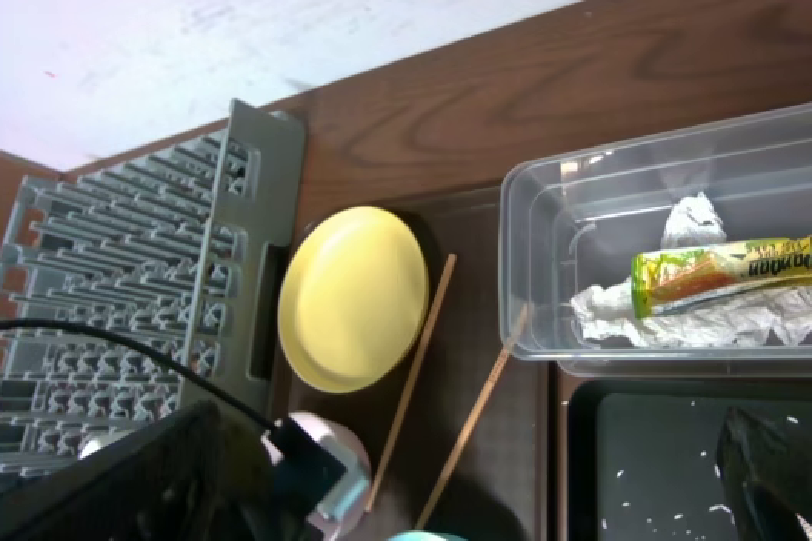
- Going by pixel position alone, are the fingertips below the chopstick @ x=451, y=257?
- Yes.
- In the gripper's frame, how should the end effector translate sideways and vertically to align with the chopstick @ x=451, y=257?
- You'd move 1.7 cm left and 11.9 cm down.
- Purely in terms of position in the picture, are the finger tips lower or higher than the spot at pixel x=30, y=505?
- In the picture, the finger tips appear higher than the spot at pixel x=30, y=505.
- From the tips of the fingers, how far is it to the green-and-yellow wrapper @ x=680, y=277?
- My estimate: 28.5 cm.
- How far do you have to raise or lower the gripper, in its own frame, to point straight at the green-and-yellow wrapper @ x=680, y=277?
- Go 7.9 cm down.
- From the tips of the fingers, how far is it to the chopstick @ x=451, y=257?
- My estimate: 37.5 cm.
